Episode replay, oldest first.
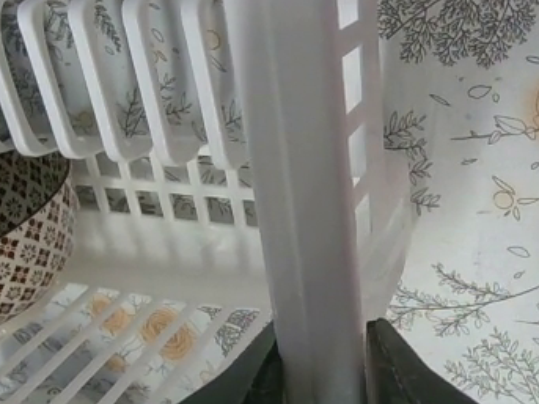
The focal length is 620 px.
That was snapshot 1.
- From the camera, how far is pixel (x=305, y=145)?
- 9.5 cm
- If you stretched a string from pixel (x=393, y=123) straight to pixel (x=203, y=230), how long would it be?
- 10.8 cm
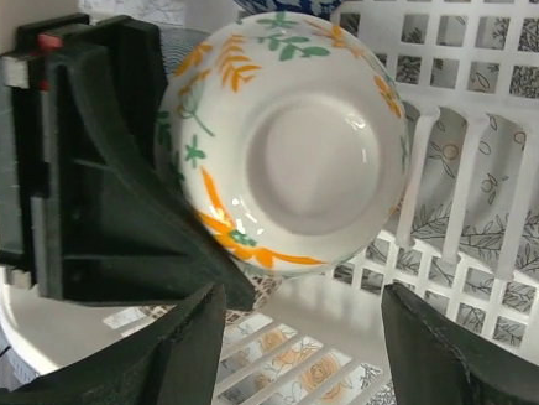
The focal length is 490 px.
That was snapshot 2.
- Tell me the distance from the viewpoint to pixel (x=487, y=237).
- 24.0 cm
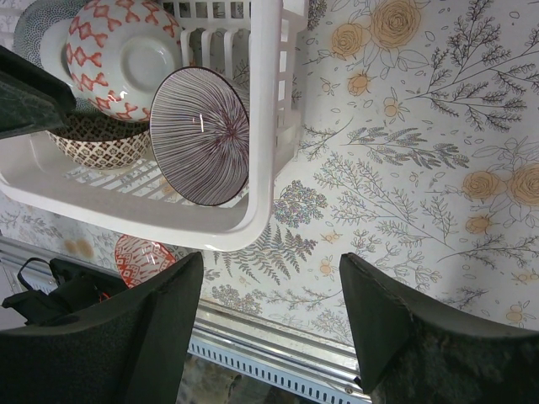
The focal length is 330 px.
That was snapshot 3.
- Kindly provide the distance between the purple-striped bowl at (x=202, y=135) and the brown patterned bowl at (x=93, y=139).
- 10.3 cm
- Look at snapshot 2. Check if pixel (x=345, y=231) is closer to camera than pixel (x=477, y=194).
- yes
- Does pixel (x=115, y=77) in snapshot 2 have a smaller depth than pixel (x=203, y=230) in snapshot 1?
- yes
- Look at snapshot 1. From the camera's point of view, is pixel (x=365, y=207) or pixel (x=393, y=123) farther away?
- pixel (x=393, y=123)
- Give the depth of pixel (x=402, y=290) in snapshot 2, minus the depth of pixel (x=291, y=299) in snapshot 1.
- 3.3 cm
